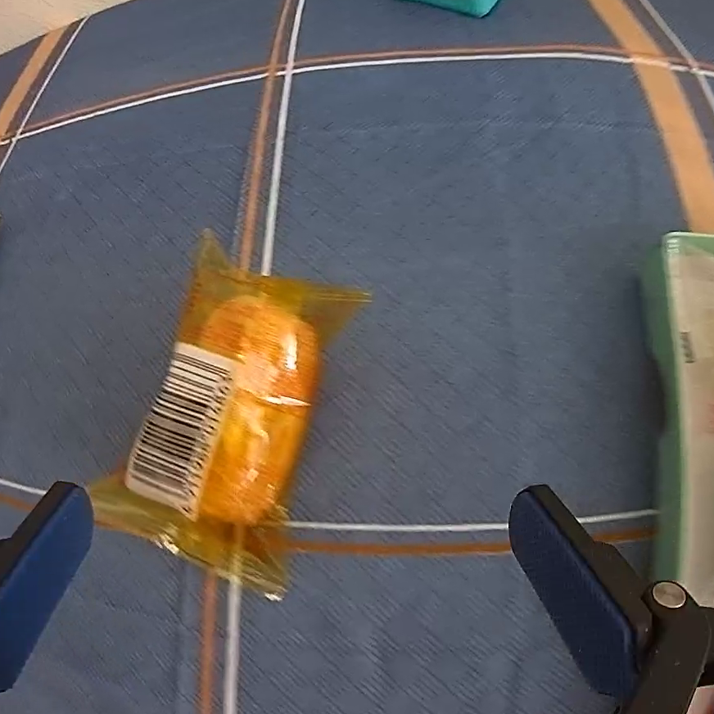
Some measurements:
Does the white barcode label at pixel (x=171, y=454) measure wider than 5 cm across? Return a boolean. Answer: false
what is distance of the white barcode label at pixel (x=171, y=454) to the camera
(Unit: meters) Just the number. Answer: 0.143
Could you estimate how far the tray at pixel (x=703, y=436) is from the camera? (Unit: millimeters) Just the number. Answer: 135
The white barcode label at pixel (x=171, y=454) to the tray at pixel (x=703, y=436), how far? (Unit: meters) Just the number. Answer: 0.183
